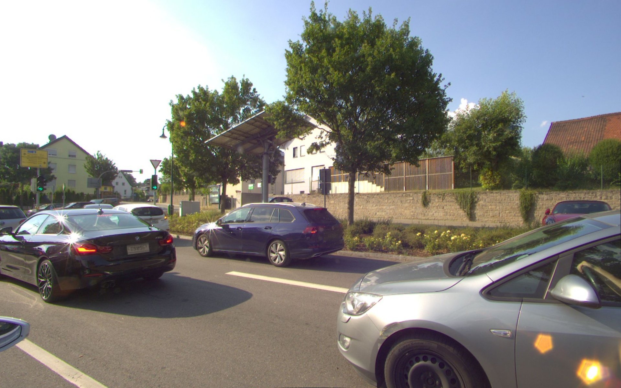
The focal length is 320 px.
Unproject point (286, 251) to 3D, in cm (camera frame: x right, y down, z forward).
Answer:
(-56, 112, 727)

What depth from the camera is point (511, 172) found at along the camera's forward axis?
2391cm

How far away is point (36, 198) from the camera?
45.8 meters

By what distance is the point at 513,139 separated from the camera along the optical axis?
21063 millimetres

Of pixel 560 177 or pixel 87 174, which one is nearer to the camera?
pixel 560 177

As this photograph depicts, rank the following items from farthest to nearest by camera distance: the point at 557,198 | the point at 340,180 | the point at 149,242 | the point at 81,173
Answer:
the point at 81,173, the point at 340,180, the point at 557,198, the point at 149,242

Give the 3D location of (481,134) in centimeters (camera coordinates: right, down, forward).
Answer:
(1102, -410, 2054)

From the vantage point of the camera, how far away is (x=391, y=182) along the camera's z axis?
28243mm

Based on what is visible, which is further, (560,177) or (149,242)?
(560,177)

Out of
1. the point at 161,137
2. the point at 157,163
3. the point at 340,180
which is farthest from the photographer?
the point at 340,180

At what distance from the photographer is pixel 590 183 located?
704 inches

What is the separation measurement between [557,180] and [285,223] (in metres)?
19.1

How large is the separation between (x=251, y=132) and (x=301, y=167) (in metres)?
27.2

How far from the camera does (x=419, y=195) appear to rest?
23.9 m

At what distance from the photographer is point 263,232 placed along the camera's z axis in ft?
25.1

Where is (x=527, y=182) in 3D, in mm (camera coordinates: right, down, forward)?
(13324, -1033, 19518)

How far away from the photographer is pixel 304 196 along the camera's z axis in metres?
33.8

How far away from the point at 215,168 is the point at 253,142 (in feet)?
12.6

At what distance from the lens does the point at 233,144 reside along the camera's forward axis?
50.8 ft

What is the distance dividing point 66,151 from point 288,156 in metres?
45.3

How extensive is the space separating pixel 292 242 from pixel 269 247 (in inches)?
27.9

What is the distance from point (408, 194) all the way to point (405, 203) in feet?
2.13

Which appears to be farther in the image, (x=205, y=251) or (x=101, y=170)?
(x=101, y=170)
